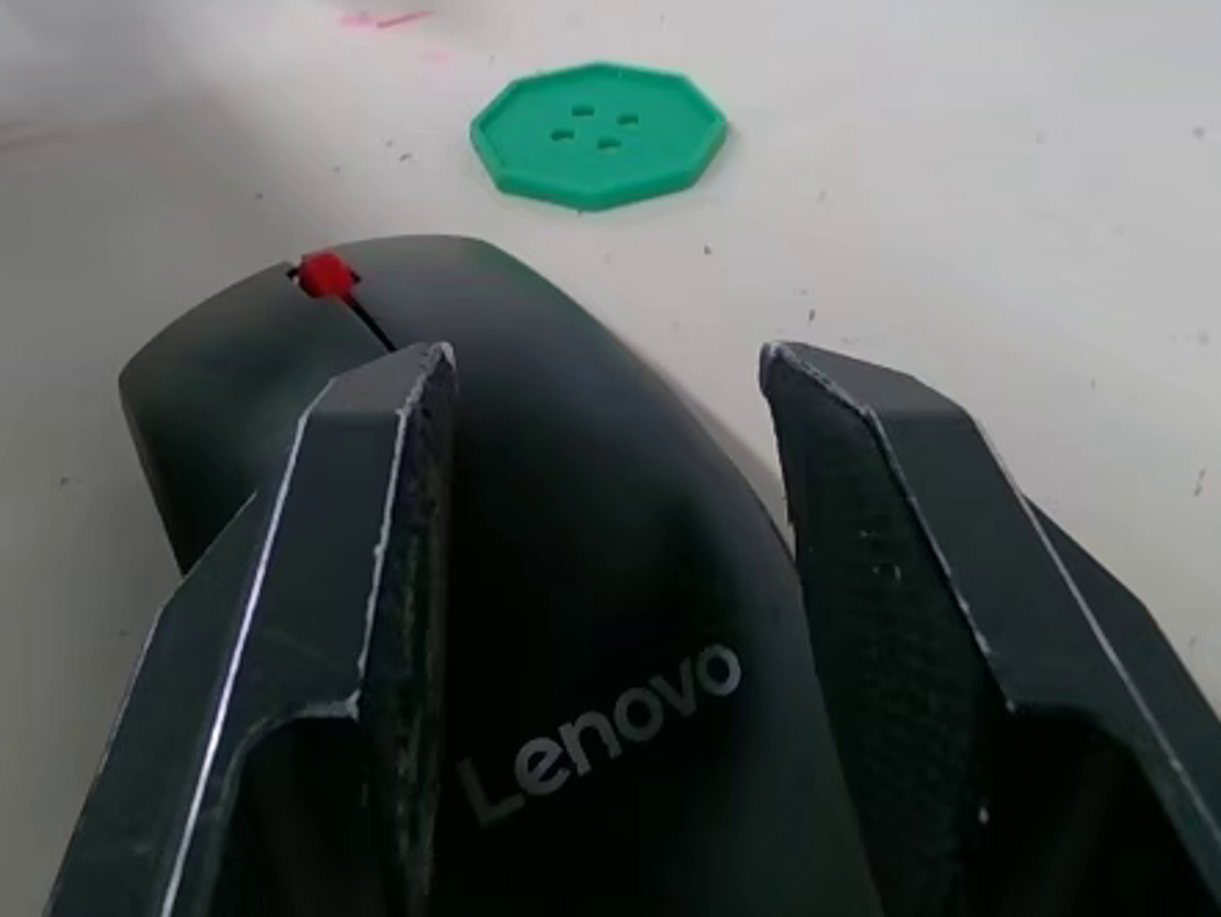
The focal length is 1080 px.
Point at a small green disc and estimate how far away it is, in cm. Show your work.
Location: (600, 133)
Opposite edges: (473, 136), (725, 136)
Size in pixels = 725 − 473 = 252 px
Real size ≈ 4.4 cm
Distance = focal length × real size / size in pixels = 1080 × 4.4 / 252 = 18.9 cm
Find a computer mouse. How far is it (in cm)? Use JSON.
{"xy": [645, 802], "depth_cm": 8.8}
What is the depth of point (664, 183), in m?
0.179
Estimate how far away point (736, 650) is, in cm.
9.7
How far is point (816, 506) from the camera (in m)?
0.090
